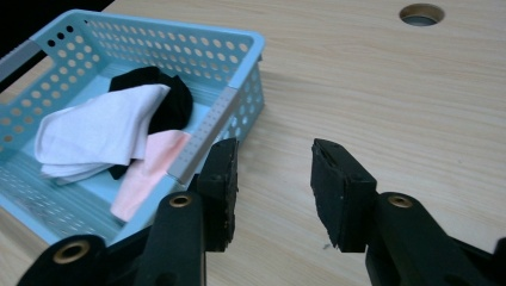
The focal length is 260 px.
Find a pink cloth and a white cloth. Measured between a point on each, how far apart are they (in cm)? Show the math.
Pink cloth: pixel (166, 143), depth ≈ 24.5 cm
White cloth: pixel (92, 135), depth ≈ 26.8 cm
Gap across the image ≈ 8.5 cm
Depth gap = 26.8 - 24.5 = 2.3 cm
Distance = sqrt(gap across the image^2 + depth gap^2) = sqrt(8.5^2 + 2.3^2) = 8.8 cm
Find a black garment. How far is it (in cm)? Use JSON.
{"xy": [173, 113], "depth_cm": 28.0}
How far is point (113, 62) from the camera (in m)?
0.383
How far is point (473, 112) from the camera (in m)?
0.236
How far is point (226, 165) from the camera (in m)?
0.081
